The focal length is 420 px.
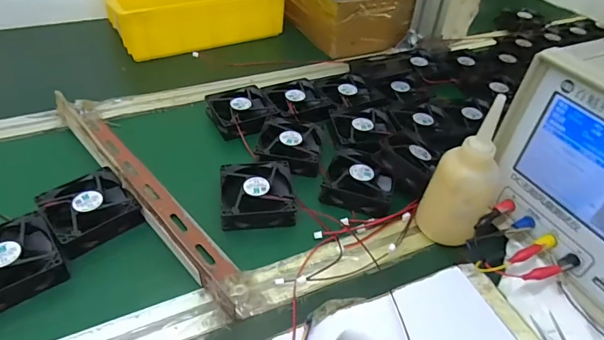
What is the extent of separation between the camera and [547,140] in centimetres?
38.4

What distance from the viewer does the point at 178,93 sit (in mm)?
629

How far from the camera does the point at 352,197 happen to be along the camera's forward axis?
471 millimetres

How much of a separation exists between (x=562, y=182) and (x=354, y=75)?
0.35 m

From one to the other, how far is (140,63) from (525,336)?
0.66 metres

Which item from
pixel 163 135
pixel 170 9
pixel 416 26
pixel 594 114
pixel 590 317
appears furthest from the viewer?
pixel 416 26

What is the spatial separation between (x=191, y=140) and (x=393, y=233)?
295mm

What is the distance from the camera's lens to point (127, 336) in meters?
0.36

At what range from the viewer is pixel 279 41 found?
784 millimetres

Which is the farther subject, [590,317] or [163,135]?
[163,135]

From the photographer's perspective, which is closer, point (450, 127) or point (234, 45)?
point (450, 127)

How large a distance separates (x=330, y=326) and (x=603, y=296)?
24.2 cm

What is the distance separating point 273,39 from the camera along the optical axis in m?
0.78

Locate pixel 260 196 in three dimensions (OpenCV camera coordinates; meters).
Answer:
(-0.044, 0.028, 0.454)

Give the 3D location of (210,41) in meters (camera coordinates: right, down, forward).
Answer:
(-0.157, -0.221, 0.721)

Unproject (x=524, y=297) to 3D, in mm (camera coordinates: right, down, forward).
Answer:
(204, 116, 391)

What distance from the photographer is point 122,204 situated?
1.471ft

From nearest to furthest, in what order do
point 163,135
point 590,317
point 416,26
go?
point 590,317 → point 163,135 → point 416,26

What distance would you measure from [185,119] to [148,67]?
0.19 meters

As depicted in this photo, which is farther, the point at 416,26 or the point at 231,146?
the point at 416,26

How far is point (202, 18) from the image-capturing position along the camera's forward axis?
27.53 inches

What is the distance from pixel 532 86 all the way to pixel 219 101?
0.38 m

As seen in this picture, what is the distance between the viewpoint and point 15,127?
0.55 m
